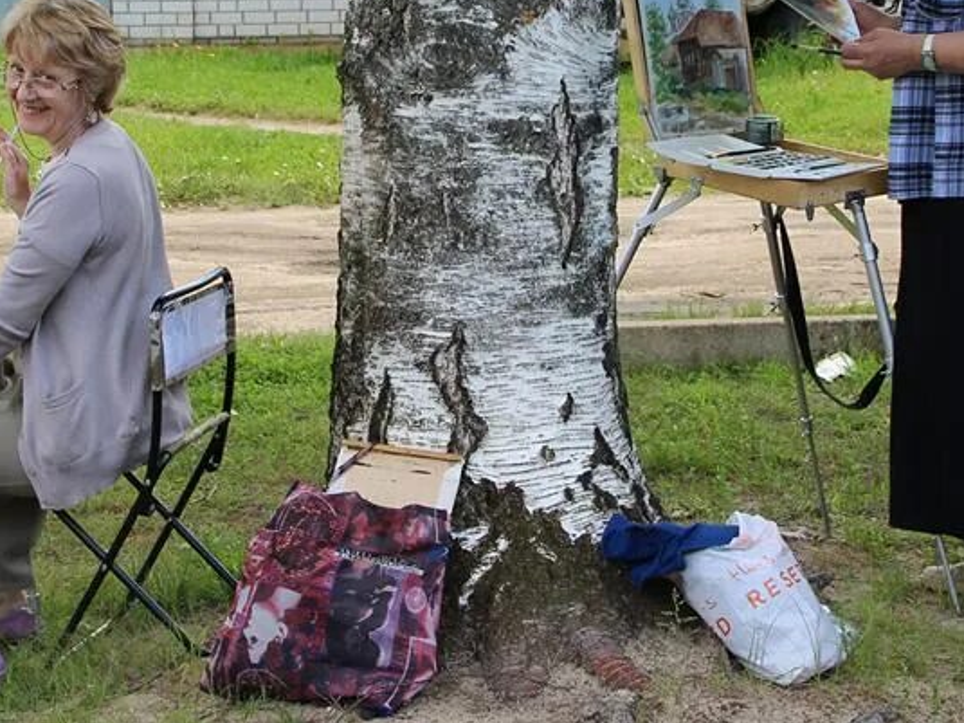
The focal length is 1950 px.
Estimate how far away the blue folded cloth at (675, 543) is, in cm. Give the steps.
Edge pixels: (604, 528), (736, 537)
True size: about 27.4 cm
Size in pixels = sqrt((736 - 604)^2 + (537 - 528)^2) = 132 px
Distance from the camera = focal length * true size / size in pixels = 1950 * 27.4 / 132 = 404.8 cm
